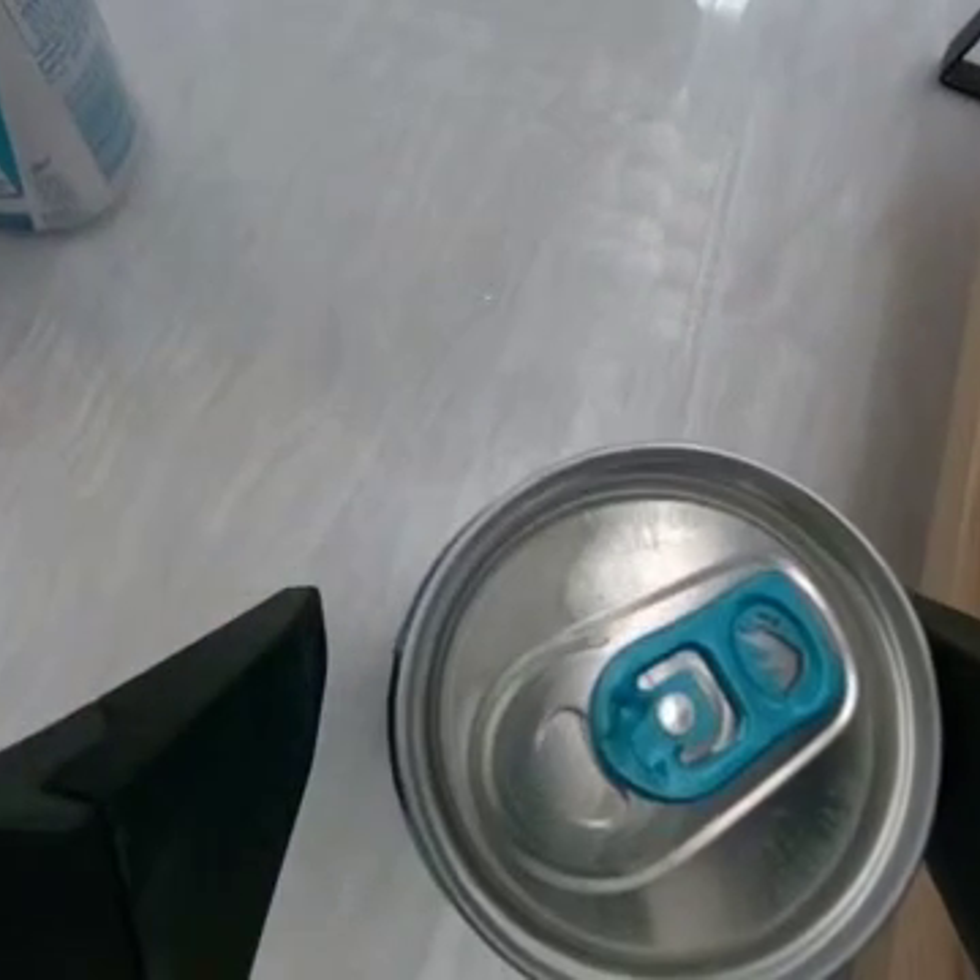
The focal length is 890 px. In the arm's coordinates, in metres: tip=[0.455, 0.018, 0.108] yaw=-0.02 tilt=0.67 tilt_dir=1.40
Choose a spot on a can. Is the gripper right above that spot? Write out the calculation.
Can: pixel (665, 714)
Going straight down, the gripper lands at: (577, 638)
Offset right in the picture ~ 0.003 m
Offset up in the picture ~ -0.010 m
Picture right, in the arm's axes = (cos(yaw), sin(yaw)) = (cos(-0.02), sin(-0.02)) = (1.000, -0.020)
Picture up, in the arm's axes = (-sin(yaw), cos(yaw)) = (0.020, 1.000)
Move = offset right * picture right + offset up * picture up = 0.003 * (1.000, -0.020) + (-0.010) * (0.020, 1.000) = (0.003, -0.010) m
Target = tip + move = (0.455, 0.018) + (0.003, -0.010) = (0.458, 0.008) m
Distance to move = sqrt(0.003**2 + (-0.010)**2) = 0.010 m
Lined up (within 0.02 m)? 0.010 < 0.02, so yes
